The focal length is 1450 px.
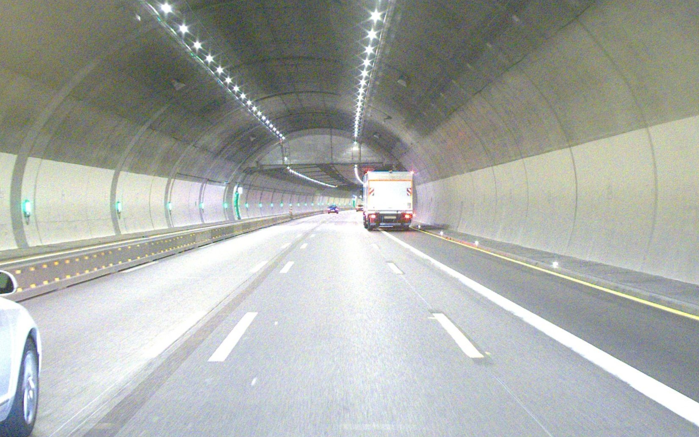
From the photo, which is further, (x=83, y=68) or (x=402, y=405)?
(x=83, y=68)

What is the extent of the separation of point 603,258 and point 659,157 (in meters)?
5.66

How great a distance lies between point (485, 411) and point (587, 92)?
2539 cm

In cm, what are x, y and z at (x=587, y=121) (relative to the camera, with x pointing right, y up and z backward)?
(614, 249, -3740)

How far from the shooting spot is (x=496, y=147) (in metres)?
59.6

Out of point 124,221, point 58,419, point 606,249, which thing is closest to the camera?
point 58,419

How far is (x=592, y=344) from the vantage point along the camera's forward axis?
53.3ft

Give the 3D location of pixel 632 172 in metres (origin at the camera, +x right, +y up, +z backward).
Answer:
(6.52, 1.05, -33.41)

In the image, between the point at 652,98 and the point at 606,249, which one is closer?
the point at 652,98

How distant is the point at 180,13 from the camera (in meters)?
45.7

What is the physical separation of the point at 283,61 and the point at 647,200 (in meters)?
37.3

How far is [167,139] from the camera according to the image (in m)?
71.8

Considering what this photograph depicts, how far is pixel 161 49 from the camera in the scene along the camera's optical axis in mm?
50510

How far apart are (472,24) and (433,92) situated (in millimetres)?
22605

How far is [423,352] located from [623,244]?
1943 centimetres

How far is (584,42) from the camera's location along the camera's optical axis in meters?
31.6

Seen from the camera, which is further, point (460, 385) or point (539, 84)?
point (539, 84)

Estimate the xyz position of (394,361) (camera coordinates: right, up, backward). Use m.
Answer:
(0.45, -1.42, -14.48)

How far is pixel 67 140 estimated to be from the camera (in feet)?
165

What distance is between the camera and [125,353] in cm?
1500

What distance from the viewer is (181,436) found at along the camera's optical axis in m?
9.56

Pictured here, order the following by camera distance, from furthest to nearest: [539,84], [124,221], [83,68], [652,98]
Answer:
[124,221]
[83,68]
[539,84]
[652,98]

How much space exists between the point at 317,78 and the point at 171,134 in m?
9.30
